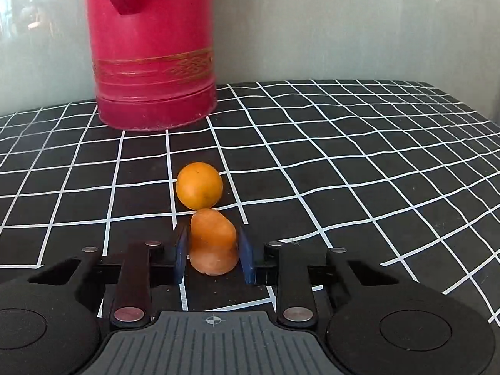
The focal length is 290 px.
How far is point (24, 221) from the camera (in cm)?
18.0
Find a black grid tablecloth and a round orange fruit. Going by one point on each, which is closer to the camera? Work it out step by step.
Black grid tablecloth: at (349, 165), depth: about 23.5 cm
Round orange fruit: at (198, 185), depth: about 18.0 cm
Depths: 18.0 < 23.5
Closer: round orange fruit
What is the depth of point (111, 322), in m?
0.057
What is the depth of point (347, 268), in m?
0.079
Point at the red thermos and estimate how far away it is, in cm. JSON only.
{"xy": [152, 12], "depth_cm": 23.2}
